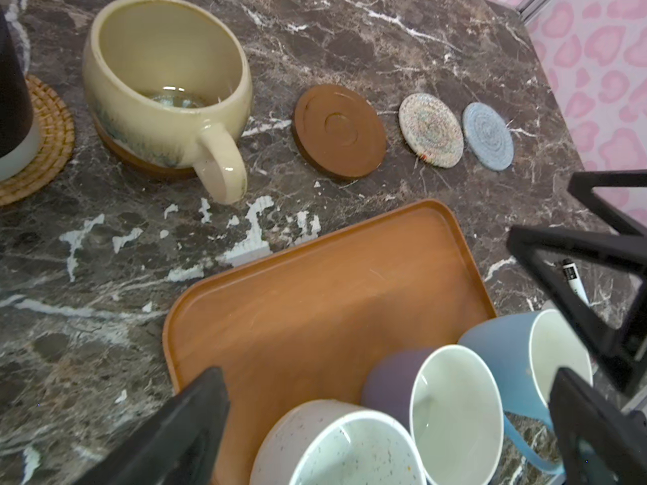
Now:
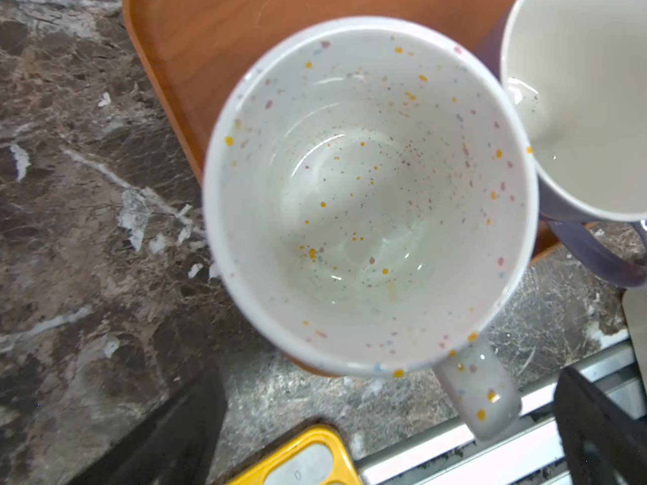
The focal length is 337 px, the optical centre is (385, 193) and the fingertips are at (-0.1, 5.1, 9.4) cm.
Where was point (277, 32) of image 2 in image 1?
[264, 334]
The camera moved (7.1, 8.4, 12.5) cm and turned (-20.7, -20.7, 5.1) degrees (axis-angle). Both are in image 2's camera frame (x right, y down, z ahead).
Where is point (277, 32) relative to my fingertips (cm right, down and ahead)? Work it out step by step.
Same point in image 1: (264, 334)
Lens distortion: small, but non-square pixels can throw off triangulation
Depth by eye: about 18.1 cm
Right of the camera: about -5.8 cm
Down from the camera: about -8.1 cm
Offset = (right, down, depth) - fingertips = (-5.8, -8.1, 18.1) - (-0.1, 5.1, 9.4) = (-5.7, -13.2, 8.7) cm
Is that point where the fingertips would close? no
